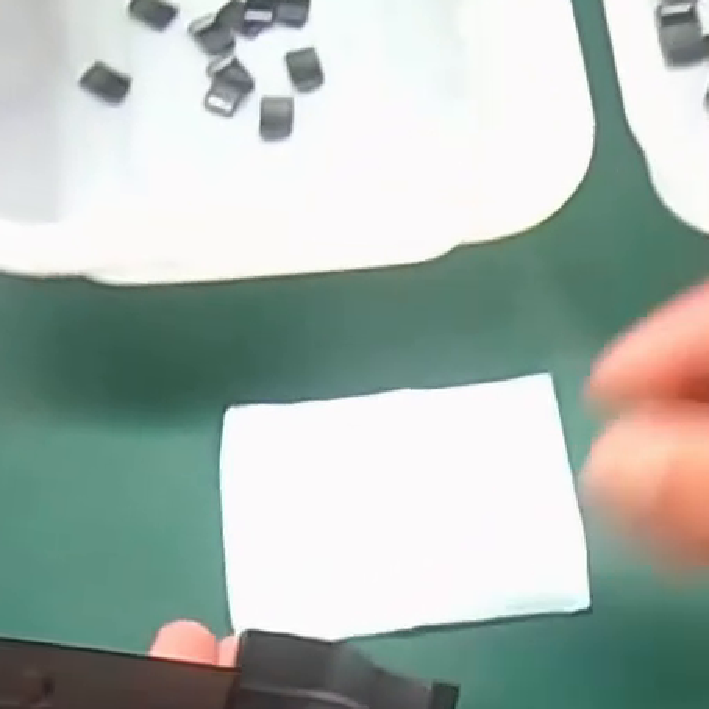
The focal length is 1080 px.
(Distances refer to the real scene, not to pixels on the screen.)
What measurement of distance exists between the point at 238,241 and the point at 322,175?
0.039m

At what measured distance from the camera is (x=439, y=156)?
1.189 ft

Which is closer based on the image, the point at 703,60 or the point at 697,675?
the point at 697,675

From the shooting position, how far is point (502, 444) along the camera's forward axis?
0.319 metres

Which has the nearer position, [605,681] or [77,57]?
[605,681]

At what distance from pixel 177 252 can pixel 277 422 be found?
6.3 centimetres

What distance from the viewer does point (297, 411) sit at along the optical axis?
322 millimetres

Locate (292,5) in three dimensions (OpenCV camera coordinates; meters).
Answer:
(-0.022, -0.125, 0.388)

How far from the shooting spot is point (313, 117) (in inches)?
14.54

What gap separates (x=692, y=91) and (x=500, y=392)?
0.138 meters

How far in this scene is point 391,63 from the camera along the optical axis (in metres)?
0.379

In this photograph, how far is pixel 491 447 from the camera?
319 millimetres

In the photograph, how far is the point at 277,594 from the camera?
1.004ft

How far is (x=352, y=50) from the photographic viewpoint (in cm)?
38.1

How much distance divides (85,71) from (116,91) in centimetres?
1.4

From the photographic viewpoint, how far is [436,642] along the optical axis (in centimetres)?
29.6

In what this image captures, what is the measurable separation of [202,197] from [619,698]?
0.651 feet

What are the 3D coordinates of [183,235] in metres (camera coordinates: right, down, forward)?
(-0.053, -0.037, 0.339)

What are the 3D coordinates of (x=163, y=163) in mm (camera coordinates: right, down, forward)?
(-62, -63, 355)

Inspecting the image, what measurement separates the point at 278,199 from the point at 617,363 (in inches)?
6.22
